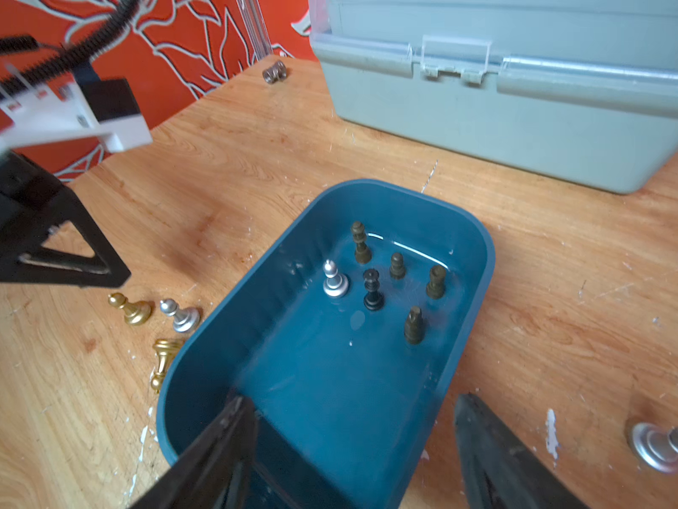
how much distance between gripper fingers and the storage box near (534, 85)
Write numbers in words. Thirty centimetres.
Would moving the gripper 40 centimetres in its pointing direction leave it still before the ribbed black hose near (96, 45)? True or false? False.
Tell me the gap between the fingertips and the silver pawn near (336, 283). Write numbers in words. Eighteen centimetres.
Find the gripper-frame vertical offset from the pointing axis to the ribbed black hose near (96, 45). Write numbers in words. Up twelve centimetres.
left or right for the ribbed black hose near (96, 45) Left.
